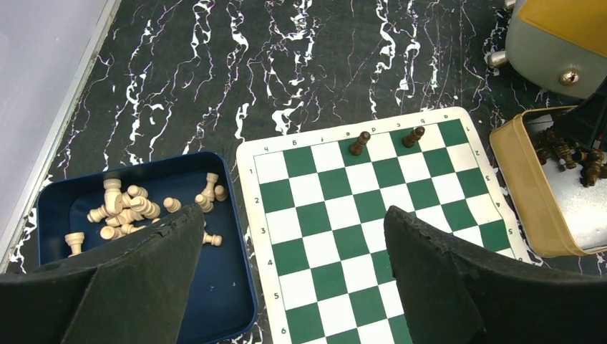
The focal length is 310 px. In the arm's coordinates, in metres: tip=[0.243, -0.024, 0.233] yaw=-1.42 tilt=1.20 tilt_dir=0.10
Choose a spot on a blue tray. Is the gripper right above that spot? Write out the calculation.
Blue tray: pixel (220, 315)
Going straight down, the gripper lands at: (273, 249)
Error right in the image ≈ -0.055 m
Error up in the image ≈ -0.071 m
Image right, in the arm's axes = (cos(yaw), sin(yaw)) = (cos(-1.42), sin(-1.42)) = (0.150, -0.989)
Image up, in the arm's axes = (-sin(yaw), cos(yaw)) = (0.989, 0.150)
Move = error right × image right + error up × image up = -0.055 × (0.150, -0.989) + (-0.071) × (0.989, 0.150) = (-0.078, 0.044) m
New position = tip + move = (0.243, -0.024) + (-0.078, 0.044) = (0.165, 0.020) m
Length of the move = √((-0.078)² + 0.044²) = 0.090 m
Lined up (within 0.02 m)? 0.090 ≥ 0.02, so no
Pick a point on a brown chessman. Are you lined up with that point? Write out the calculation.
Brown chessman: pixel (357, 146)
Going straight down, the gripper lands at: (273, 249)
Error right in the image ≈ 0.101 m
Error up in the image ≈ 0.123 m
Image right, in the arm's axes = (cos(yaw), sin(yaw)) = (cos(-1.42), sin(-1.42)) = (0.150, -0.989)
Image up, in the arm's axes = (-sin(yaw), cos(yaw)) = (0.989, 0.150)
Move = error right × image right + error up × image up = 0.101 × (0.150, -0.989) + 0.123 × (0.989, 0.150) = (0.137, -0.081) m
New position = tip + move = (0.243, -0.024) + (0.137, -0.081) = (0.380, -0.105) m
Length of the move = √(0.137² + (-0.081)²) = 0.159 m
Lined up (within 0.02 m)? 0.159 ≥ 0.02, so no
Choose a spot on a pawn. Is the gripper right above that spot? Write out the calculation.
Pawn: pixel (414, 136)
Going straight down, the gripper lands at: (273, 249)
Error right in the image ≈ 0.173 m
Error up in the image ≈ 0.138 m
Image right, in the arm's axes = (cos(yaw), sin(yaw)) = (cos(-1.42), sin(-1.42)) = (0.150, -0.989)
Image up, in the arm's axes = (-sin(yaw), cos(yaw)) = (0.989, 0.150)
Move = error right × image right + error up × image up = 0.173 × (0.150, -0.989) + 0.138 × (0.989, 0.150) = (0.162, -0.150) m
New position = tip + move = (0.243, -0.024) + (0.162, -0.150) = (0.405, -0.174) m
Length of the move = √(0.162² + (-0.150)²) = 0.221 m
Lined up (within 0.02 m)? 0.221 ≥ 0.02, so no
